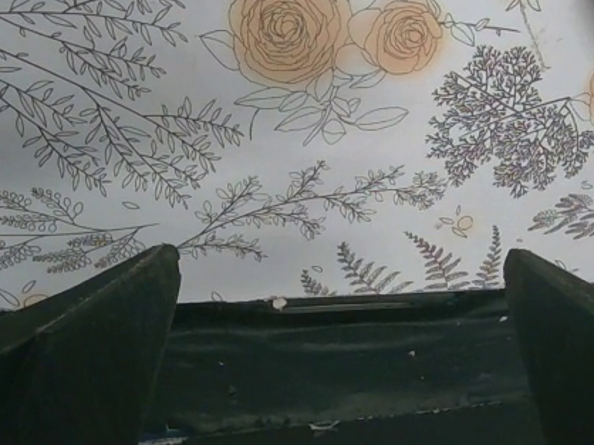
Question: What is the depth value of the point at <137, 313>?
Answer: 127 mm

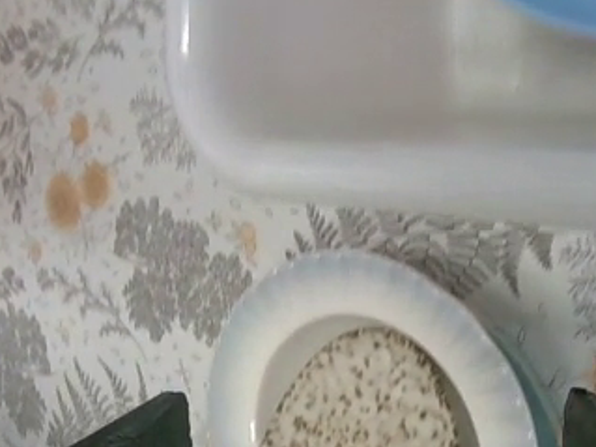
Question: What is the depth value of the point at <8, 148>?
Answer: 571 mm

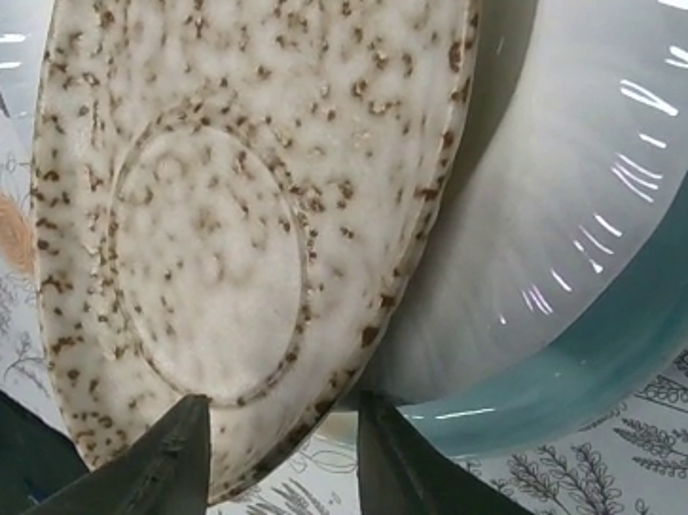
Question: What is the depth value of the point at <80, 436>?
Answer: 178 mm

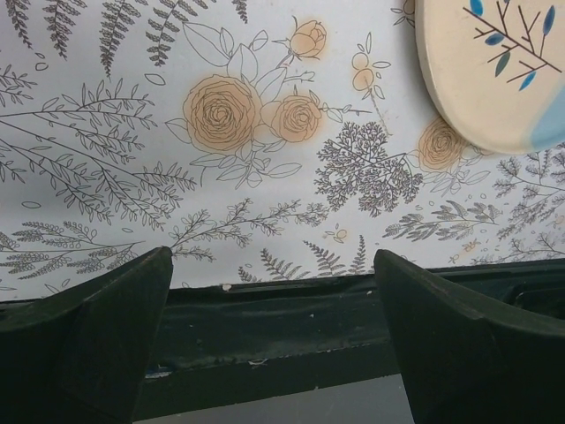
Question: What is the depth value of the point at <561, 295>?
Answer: 367 mm

